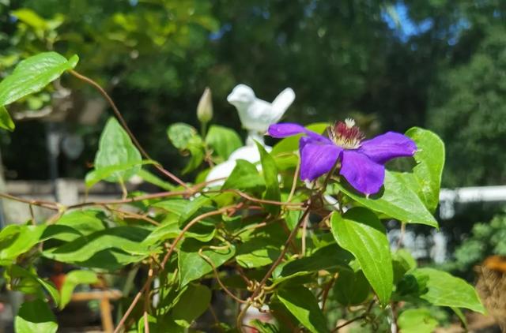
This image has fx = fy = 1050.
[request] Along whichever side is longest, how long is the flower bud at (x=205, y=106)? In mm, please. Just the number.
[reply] 39
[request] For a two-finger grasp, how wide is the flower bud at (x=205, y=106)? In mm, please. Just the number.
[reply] 16
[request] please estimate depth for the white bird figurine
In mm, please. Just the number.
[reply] 1044
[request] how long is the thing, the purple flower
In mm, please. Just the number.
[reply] 105
